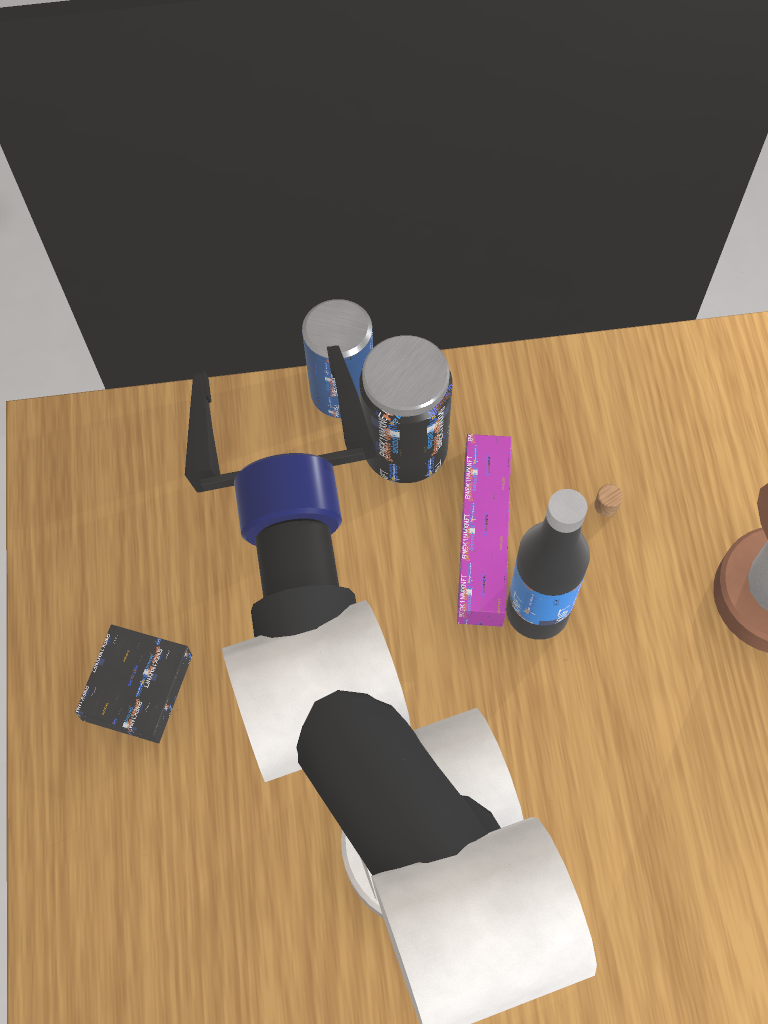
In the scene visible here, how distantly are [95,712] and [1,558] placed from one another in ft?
3.393

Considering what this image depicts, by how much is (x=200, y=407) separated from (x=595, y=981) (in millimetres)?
578

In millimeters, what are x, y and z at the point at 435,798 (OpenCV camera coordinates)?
(34, 191, 822)

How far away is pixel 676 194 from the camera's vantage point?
5.493ft

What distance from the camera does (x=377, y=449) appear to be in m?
1.170

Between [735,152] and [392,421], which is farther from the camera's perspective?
[735,152]

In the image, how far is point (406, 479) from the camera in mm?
1207

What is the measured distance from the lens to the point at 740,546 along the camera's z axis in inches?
45.28

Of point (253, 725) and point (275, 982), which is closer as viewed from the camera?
point (253, 725)

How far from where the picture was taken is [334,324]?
3.790 ft

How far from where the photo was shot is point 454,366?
1276 millimetres

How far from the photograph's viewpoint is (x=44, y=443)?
1.245 meters

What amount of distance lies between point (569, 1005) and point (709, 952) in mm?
127

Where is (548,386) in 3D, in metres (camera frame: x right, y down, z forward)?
(0.169, -0.129, 1.265)

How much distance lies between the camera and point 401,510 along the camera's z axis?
120.9cm

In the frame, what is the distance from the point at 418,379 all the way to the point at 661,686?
359 mm

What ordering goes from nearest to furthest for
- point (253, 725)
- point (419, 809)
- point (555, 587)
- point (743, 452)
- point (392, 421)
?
point (419, 809) → point (253, 725) → point (555, 587) → point (392, 421) → point (743, 452)
